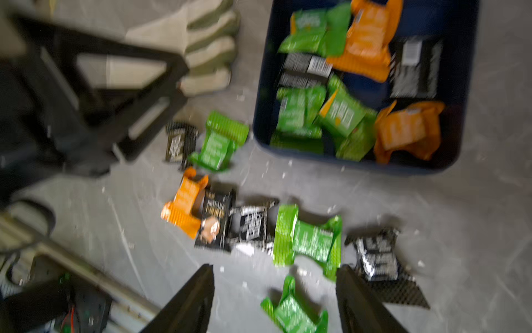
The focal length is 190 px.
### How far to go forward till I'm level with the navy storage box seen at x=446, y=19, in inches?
~7.1 inches.

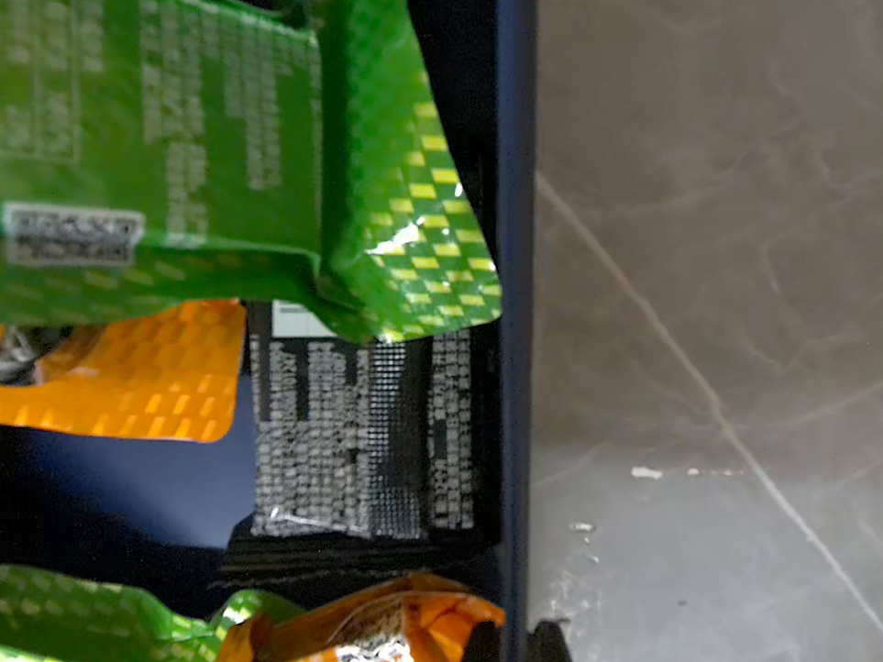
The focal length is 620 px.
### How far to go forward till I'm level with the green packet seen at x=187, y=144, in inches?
~0.9 inches.

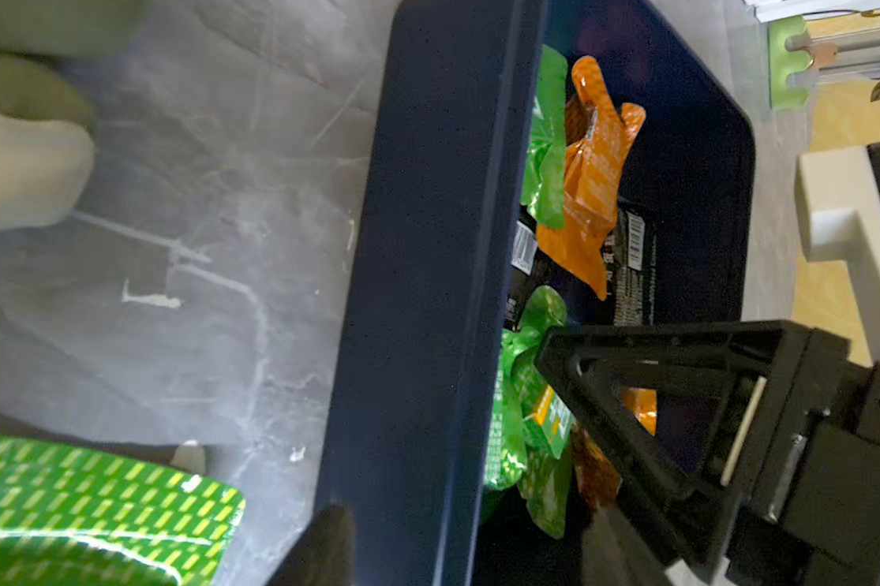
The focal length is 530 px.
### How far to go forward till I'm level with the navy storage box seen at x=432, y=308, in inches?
~2.2 inches.

